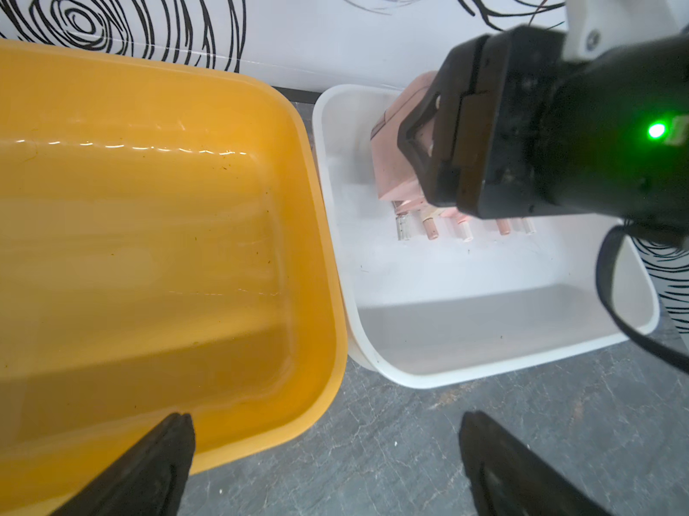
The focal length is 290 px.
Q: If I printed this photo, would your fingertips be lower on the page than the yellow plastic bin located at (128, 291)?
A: Yes.
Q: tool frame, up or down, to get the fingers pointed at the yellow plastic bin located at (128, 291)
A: Down.
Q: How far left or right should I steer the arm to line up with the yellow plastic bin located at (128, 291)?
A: Left: 14.7 cm.
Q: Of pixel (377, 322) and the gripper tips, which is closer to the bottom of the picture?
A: The gripper tips.
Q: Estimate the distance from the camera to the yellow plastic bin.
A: 21.5 cm.
